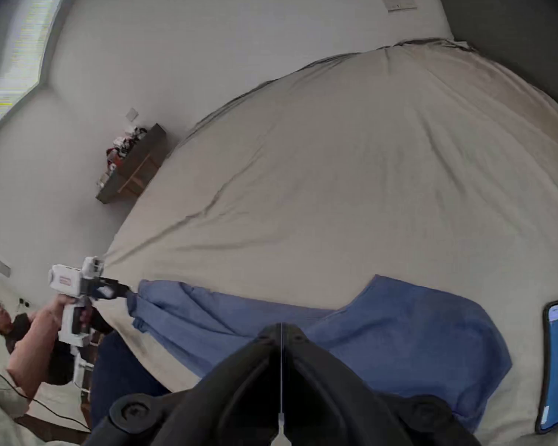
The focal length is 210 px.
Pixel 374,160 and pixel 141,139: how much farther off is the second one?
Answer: 111.7 centimeters
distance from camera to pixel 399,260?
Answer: 22.5 centimeters
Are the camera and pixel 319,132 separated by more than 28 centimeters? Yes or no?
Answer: Yes
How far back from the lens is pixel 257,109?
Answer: 87.2 centimeters
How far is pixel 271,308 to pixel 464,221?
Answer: 28.6 centimeters
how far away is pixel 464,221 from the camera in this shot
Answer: 20.1 centimeters
